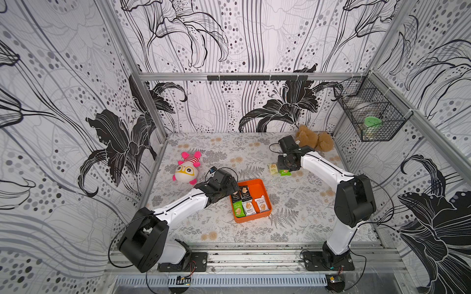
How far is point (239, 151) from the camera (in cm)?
114.3
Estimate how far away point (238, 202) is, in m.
0.896
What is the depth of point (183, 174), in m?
0.947
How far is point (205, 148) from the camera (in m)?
1.167
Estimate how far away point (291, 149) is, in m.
0.738
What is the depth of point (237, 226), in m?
0.850
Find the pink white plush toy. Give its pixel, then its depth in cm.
(186, 169), 96.4 cm
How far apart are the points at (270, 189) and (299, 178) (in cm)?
18.1
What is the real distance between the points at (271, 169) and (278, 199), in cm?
18.0
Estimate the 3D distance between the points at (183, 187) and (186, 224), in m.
0.204
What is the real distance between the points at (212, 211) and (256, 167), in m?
0.352
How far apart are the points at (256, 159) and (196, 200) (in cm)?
60.2
